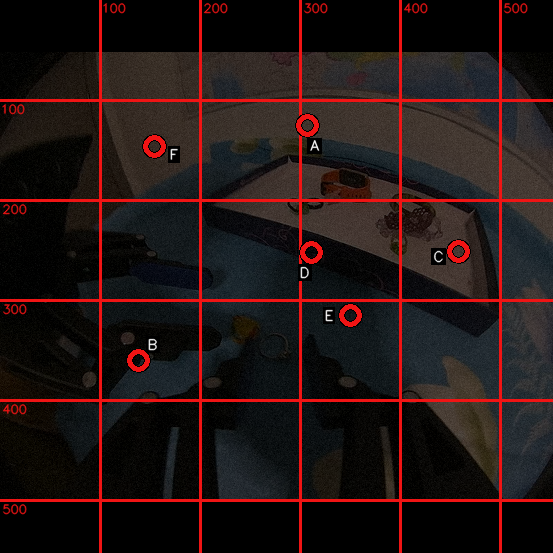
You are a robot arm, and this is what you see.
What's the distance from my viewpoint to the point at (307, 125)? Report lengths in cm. 31.4
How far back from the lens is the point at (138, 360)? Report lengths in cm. 8.2
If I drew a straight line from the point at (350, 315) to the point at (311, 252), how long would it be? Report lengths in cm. 5.8
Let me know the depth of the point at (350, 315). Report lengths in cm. 13.8
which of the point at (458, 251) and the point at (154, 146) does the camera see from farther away point at (154, 146)
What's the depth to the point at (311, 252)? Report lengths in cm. 16.4
